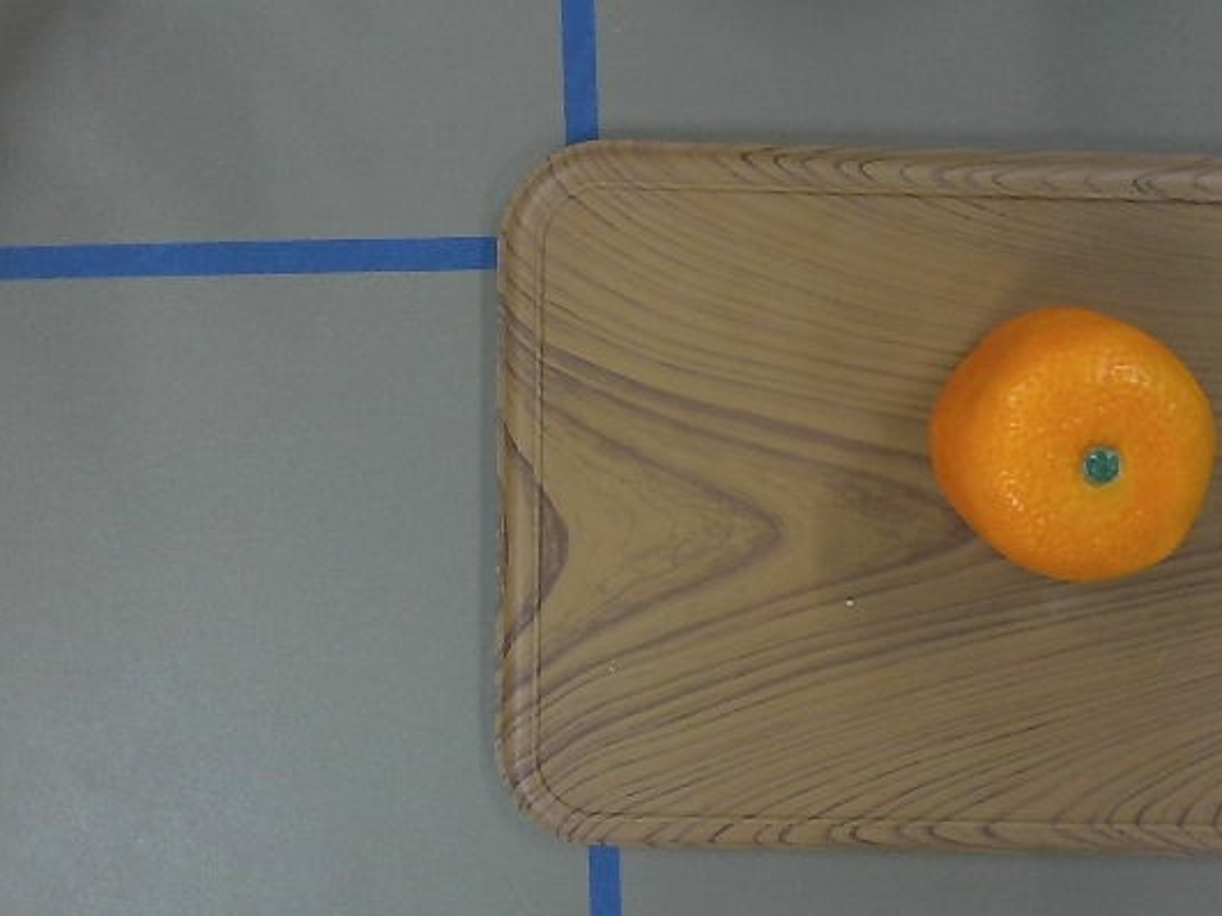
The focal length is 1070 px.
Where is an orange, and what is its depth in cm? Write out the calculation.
Location: (1073, 426)
Edges: (953, 371), (1196, 517)
Size in the image = √((1196 − 953)² + (517 − 371)²) = 283 px
True size ≈ 7.6 cm
Depth = focal length × true size / size in the image = 1070 × 7.6 / 283 = 28.7 cm
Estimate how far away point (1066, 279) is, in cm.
32.4
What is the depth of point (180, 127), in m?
0.327
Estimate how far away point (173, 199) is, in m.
0.329
